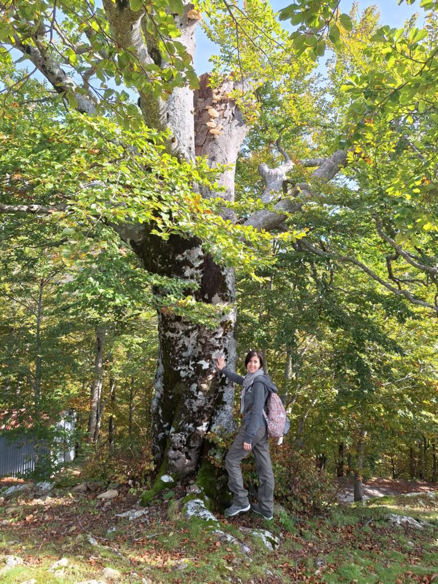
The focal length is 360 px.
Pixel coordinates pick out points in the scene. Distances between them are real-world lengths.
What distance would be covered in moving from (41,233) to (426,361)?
9.70 m

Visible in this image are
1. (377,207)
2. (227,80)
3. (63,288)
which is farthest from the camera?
(227,80)

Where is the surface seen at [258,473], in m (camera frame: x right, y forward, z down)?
(0.49, 4.49, 2.24)

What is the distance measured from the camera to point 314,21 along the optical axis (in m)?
2.05

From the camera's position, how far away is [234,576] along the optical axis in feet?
10.7

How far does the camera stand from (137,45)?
4156mm

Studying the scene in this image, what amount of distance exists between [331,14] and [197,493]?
4877 millimetres

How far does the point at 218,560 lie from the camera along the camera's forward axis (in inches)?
134

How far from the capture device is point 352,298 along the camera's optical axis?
8.66m

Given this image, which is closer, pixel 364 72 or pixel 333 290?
pixel 364 72

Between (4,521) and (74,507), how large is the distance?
83 cm

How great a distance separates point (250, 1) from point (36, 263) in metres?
7.12

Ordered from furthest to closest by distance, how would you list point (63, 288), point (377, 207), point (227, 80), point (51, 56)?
point (227, 80) > point (377, 207) > point (51, 56) > point (63, 288)

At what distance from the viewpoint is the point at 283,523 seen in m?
4.60

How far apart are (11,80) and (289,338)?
25.9 ft

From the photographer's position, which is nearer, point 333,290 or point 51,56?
point 51,56

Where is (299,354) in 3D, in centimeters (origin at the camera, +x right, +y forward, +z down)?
(189, 859, 148)

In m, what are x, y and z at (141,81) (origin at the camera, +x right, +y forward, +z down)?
(-0.49, 2.29, -1.32)

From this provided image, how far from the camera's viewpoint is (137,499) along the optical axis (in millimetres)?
4895

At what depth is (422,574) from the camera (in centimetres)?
379

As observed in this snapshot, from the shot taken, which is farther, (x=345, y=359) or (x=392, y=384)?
(x=392, y=384)

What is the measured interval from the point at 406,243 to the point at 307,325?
2858 mm

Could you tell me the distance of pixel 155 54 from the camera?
4793mm
